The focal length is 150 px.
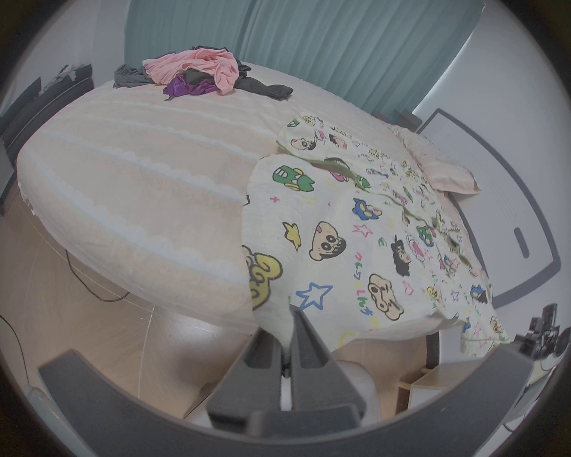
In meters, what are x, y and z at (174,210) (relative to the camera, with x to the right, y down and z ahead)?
(-0.101, -0.016, 0.123)

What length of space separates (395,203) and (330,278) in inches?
8.56

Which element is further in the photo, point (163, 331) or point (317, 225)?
point (163, 331)

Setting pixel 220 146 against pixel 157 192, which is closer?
pixel 157 192

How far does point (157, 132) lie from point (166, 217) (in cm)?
16.2

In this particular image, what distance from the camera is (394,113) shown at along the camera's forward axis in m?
1.19

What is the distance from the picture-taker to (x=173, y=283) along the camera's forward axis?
109mm

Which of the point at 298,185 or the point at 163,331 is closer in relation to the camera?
the point at 298,185

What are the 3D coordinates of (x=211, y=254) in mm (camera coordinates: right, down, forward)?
(-60, 22, 118)

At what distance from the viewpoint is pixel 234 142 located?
199mm

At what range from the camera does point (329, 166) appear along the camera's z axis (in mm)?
219

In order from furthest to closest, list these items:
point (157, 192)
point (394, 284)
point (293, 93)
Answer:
point (293, 93)
point (394, 284)
point (157, 192)

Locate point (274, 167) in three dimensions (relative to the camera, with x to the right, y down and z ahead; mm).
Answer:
(-13, -75, 181)

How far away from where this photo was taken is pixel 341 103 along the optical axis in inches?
28.97

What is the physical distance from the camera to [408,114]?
1.06 metres

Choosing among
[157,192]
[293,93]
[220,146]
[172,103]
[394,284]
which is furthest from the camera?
[293,93]

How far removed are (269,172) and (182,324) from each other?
0.52 m

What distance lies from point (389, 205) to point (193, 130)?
0.34 meters

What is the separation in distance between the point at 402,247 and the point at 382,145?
1.635 feet

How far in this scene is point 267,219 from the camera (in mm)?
140

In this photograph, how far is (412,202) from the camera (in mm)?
295

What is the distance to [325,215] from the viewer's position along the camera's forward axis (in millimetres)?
170

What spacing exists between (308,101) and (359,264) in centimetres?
59.7
